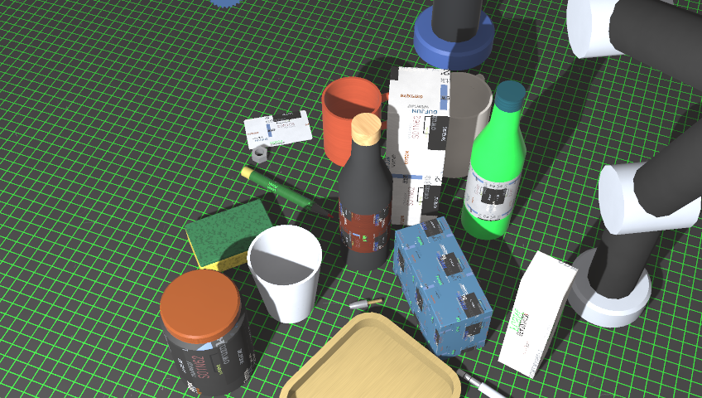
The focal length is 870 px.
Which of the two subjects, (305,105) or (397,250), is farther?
(305,105)

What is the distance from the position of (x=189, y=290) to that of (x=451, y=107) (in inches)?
17.40

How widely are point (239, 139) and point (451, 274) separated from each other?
379mm

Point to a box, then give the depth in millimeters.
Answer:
[536, 313], 864 millimeters

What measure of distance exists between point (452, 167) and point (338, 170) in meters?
0.15

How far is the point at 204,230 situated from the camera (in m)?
1.05

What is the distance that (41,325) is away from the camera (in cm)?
100.7

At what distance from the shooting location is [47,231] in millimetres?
1085

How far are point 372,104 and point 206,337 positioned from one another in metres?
0.42

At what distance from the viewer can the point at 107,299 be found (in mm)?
1026

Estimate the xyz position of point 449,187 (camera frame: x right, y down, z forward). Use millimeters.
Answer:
(127, -14, 1122)

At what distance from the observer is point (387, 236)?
40.01 inches

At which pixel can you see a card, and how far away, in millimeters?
(277,129), 1182 millimeters

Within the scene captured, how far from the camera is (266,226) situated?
1051mm

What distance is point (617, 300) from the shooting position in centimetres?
98.2

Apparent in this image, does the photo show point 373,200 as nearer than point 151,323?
Yes

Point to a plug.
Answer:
(363, 303)

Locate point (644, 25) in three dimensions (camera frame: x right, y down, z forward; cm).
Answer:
(24.7, -14.6, 73.5)

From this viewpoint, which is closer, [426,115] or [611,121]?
[426,115]

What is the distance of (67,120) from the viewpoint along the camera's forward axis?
1195mm

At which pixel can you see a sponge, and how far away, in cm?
(227, 235), 104.3 cm
